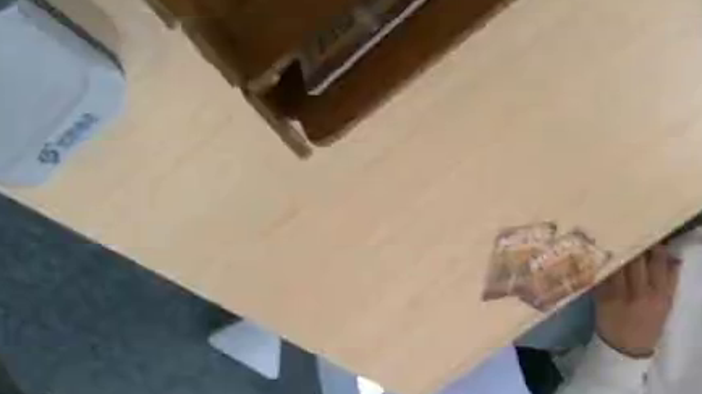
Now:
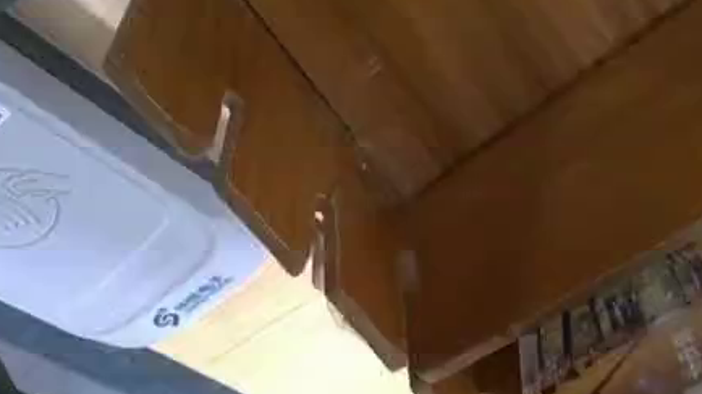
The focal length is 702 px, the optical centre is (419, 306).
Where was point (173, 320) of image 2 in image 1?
[54, 157]
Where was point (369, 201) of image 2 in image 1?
[203, 10]
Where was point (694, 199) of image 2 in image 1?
out of view
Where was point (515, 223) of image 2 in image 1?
[289, 6]
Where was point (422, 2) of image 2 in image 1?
out of view
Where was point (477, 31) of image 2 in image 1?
out of view
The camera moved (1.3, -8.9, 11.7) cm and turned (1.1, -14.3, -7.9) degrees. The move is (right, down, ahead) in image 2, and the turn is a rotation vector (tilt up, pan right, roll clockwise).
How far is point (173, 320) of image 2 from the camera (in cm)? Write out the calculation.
In image 1: (54, 157)
Lens distortion: small
Corrected for the turn = (54, 157) rotated by (-1.1, 14.3, 7.9) degrees = (275, 150)
Shift in y = 150 - 320 = -170 px
Pixels from centre = 150 - 306 = -156 px
Depth = (focal length * move down - pixels from centre * move ahead) / shift = (702 * (-8.9) - (-156) * 11.7) / (-170) = (-6247.8 - (-1825.2)) / (-170) = -4422.6 / (-170) = 26.0 cm
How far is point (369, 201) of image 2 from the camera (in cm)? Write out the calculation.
In image 1: (203, 10)
Lens distortion: small
Corrected for the turn = (203, 10) rotated by (-1.1, 14.3, 7.9) degrees = (424, 22)
Shift in y = 22 - 201 = -179 px
Pixels from centre = 22 - 306 = -284 px
Depth = (focal length * move down - pixels from centre * move ahead) / shift = (702 * (-8.9) - (-284) * 11.7) / (-179) = (-6247.8 - (-3322.8)) / (-179) = -2925 / (-179) = 16.3 cm
